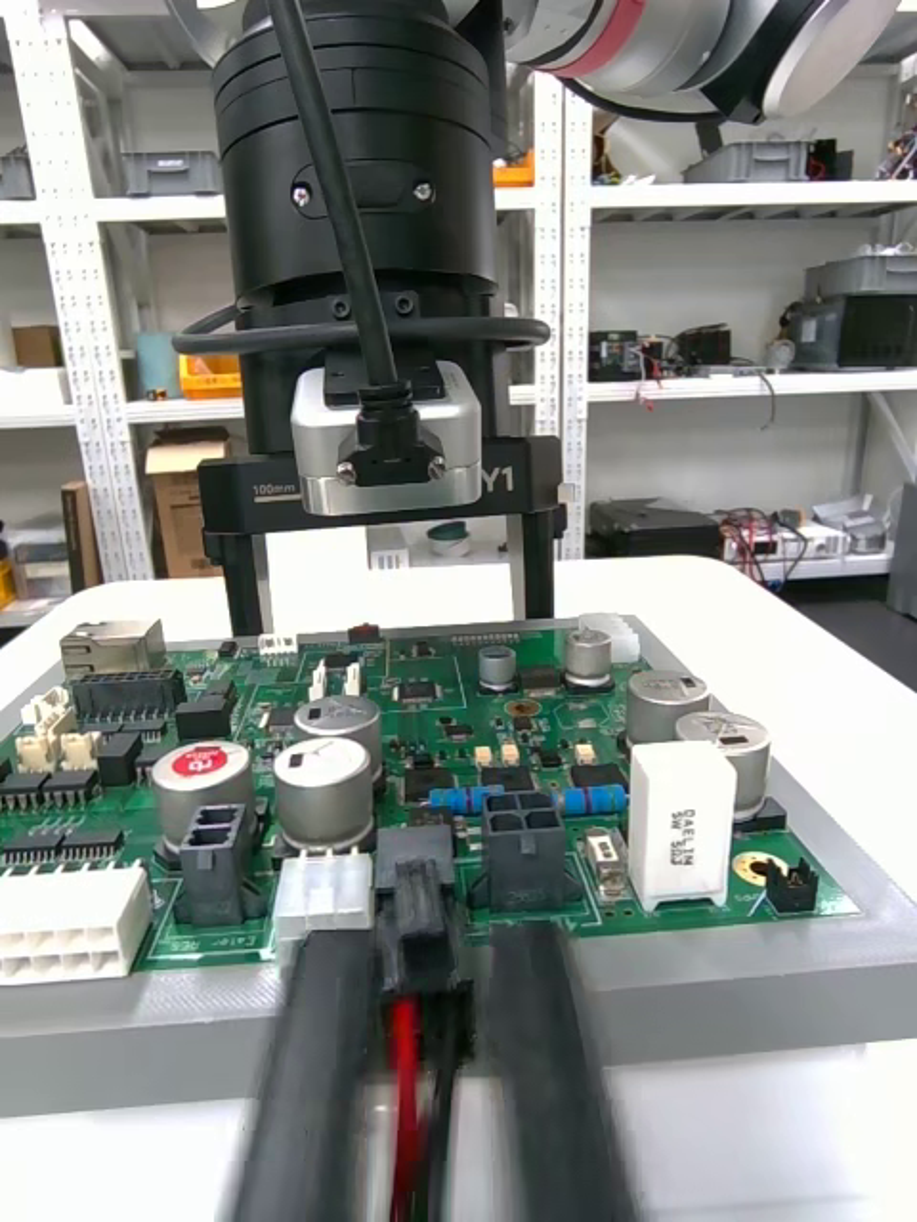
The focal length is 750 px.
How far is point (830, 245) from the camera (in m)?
2.796
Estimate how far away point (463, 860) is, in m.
0.140
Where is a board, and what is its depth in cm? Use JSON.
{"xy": [453, 669], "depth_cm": 22.5}
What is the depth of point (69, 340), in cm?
221.1
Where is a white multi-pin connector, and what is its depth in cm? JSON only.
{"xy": [86, 923], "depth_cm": 11.8}
